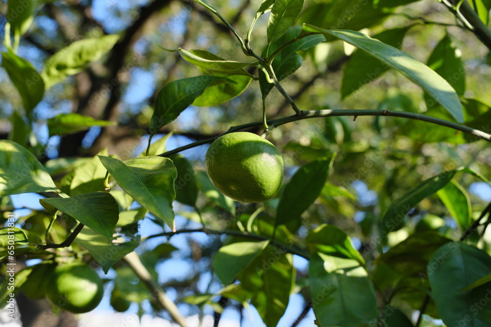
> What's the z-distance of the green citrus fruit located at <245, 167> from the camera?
I'd estimate 38.4cm.
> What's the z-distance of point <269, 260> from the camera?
I'd estimate 56.4cm.
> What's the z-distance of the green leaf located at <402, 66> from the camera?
I'd estimate 32.1cm.
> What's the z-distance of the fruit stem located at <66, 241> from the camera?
I'd estimate 37.9cm.
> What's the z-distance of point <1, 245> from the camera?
I'd estimate 42.3cm.
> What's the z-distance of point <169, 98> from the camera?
I'd estimate 41.7cm.
